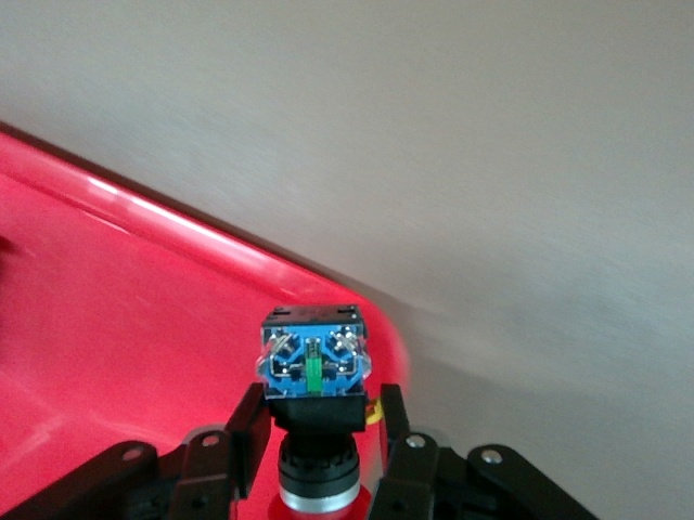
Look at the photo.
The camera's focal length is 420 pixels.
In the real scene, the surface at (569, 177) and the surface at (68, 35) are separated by 254 millimetres, point to point.
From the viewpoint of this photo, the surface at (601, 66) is 190 millimetres away.
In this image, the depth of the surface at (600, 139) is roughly 192 millimetres.
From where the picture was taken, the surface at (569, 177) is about 195 millimetres away.
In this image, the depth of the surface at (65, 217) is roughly 212 millimetres.
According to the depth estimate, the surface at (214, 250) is 203 millimetres from the camera.
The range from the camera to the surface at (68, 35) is 207 millimetres.
